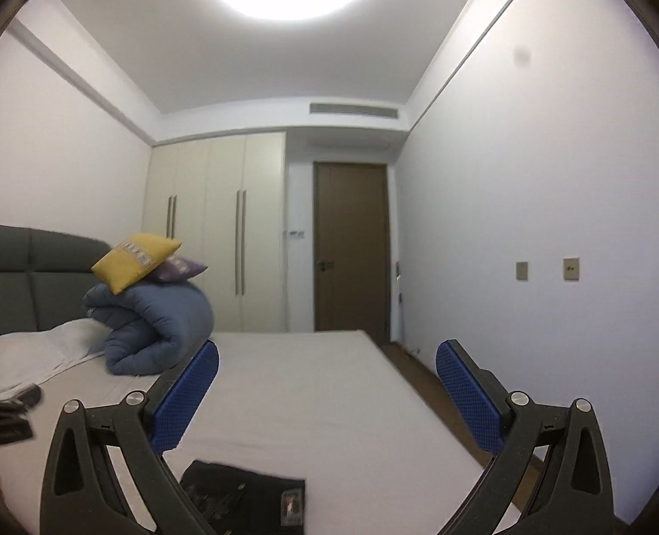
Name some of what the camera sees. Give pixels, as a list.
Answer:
- folded pants (257, 505)

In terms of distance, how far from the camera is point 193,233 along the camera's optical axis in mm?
2485

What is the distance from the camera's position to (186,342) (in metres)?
1.17

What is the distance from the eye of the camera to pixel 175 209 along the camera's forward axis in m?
2.45

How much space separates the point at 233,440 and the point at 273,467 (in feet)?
0.57

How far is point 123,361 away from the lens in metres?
0.86

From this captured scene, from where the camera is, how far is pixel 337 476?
53.4 cm

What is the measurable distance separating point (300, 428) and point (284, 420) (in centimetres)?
7.1

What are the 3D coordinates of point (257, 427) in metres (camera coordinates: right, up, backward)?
(-0.238, -0.518, -0.737)

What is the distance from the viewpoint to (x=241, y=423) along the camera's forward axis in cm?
74.6

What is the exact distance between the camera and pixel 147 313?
1044 mm

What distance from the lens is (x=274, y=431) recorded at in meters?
0.73

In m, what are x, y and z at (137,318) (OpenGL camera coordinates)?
(-0.950, -0.246, -1.052)
